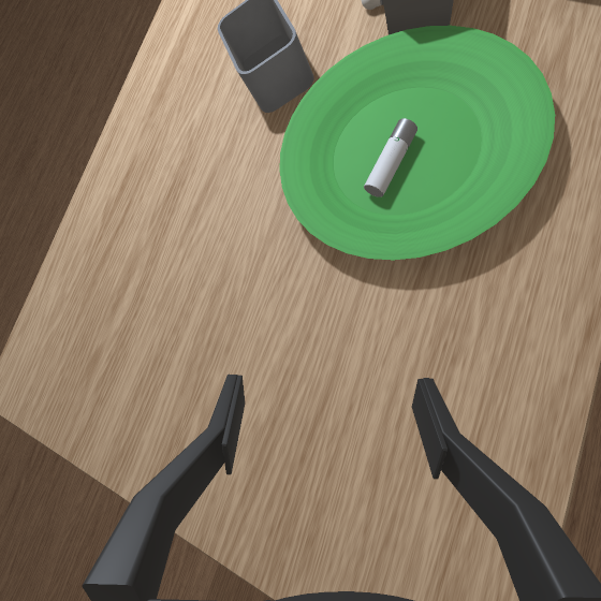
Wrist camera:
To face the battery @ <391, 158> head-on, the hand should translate 58 mm right and 51 mm up.
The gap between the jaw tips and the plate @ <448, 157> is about 247 mm.
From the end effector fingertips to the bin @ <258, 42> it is 419 mm.
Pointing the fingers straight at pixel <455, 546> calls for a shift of 90 mm right and 153 mm down.
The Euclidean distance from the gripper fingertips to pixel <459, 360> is 157 mm.
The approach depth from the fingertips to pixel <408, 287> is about 150 mm.
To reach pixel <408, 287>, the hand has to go right.
